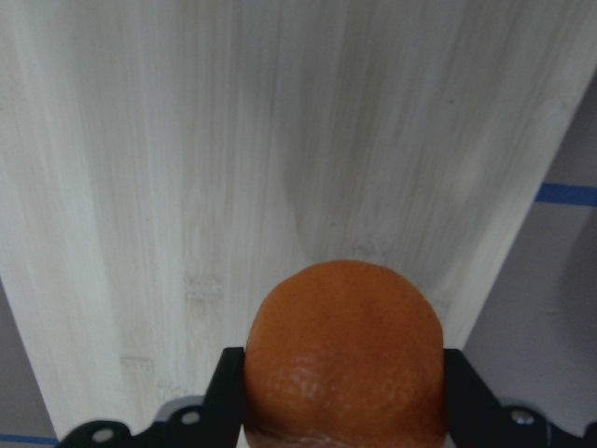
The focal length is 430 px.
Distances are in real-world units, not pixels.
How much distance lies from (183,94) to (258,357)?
0.325 feet

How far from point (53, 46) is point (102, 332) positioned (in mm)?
148

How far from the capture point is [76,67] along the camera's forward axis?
0.16m

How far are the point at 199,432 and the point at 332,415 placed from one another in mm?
33

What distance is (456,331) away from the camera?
0.748ft

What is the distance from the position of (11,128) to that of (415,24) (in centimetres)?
15.7

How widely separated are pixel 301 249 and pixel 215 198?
0.151 ft

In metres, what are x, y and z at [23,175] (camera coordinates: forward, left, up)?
(0.181, 0.116, 0.021)

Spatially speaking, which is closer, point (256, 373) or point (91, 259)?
point (256, 373)

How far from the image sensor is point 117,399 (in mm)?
267

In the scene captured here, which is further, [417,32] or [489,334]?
[489,334]

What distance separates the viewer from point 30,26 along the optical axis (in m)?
0.15

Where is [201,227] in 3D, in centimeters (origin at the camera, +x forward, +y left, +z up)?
(19.4, 4.4, -0.1)

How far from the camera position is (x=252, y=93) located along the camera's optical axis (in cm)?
16.0

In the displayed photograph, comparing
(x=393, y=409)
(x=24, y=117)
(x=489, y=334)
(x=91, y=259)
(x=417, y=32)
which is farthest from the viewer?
(x=489, y=334)

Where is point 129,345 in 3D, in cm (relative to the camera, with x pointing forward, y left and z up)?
(23.9, 9.5, -6.6)

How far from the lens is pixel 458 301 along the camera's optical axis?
215 millimetres

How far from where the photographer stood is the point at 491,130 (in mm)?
165

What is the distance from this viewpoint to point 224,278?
21.0 centimetres

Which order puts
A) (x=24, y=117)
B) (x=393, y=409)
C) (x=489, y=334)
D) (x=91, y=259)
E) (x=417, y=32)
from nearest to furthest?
(x=393, y=409) < (x=417, y=32) < (x=24, y=117) < (x=91, y=259) < (x=489, y=334)

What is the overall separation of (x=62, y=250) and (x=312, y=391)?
0.15 metres

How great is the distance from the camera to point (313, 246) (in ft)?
0.65
